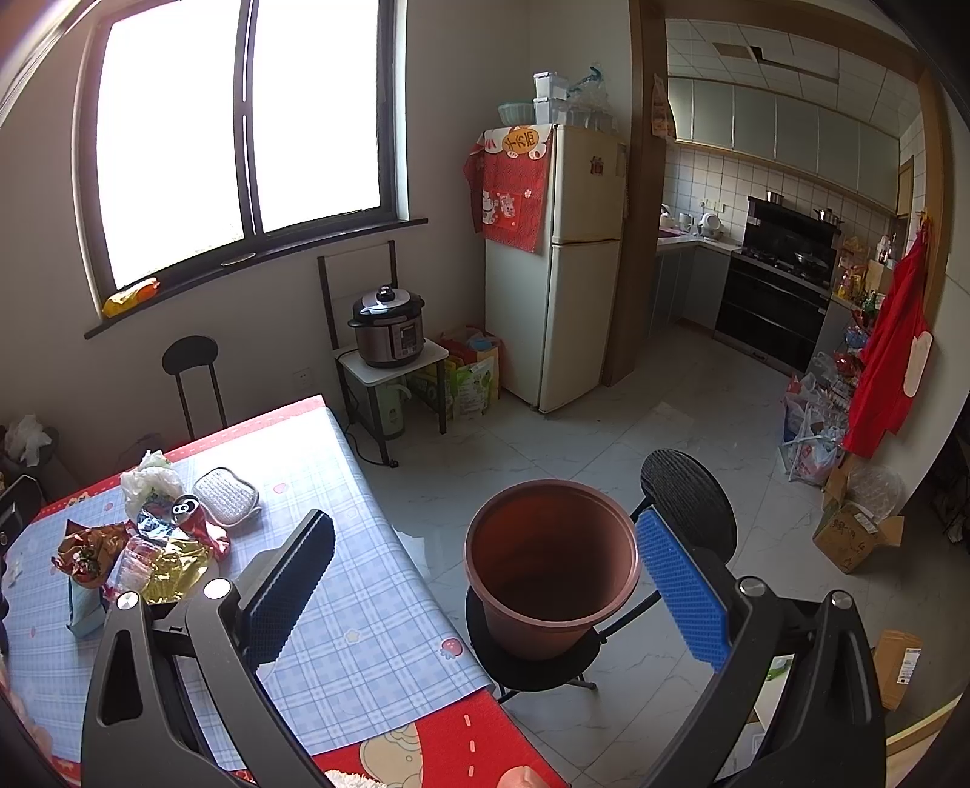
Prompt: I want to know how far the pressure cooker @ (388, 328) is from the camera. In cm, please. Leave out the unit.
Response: 131.8

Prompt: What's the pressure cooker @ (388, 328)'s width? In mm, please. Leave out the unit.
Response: 275

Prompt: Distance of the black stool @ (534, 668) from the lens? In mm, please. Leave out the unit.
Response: 561

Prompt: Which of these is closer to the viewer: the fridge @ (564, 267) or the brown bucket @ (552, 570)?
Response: brown bucket

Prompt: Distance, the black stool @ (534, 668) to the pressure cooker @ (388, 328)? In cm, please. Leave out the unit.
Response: 116.4

